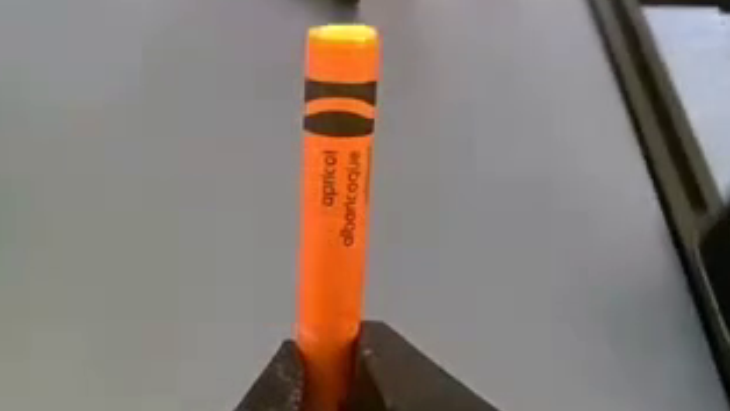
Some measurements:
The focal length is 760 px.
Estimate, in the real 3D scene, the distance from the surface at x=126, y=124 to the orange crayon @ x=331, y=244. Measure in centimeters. 22.2 centimeters
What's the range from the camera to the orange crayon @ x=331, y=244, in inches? 3.6 inches
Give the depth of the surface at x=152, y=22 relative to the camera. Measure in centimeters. 33.2 centimeters
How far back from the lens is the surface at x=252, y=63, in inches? 12.6 inches
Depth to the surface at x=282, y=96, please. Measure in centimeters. 31.0 centimeters
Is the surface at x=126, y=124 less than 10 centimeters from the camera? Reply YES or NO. NO
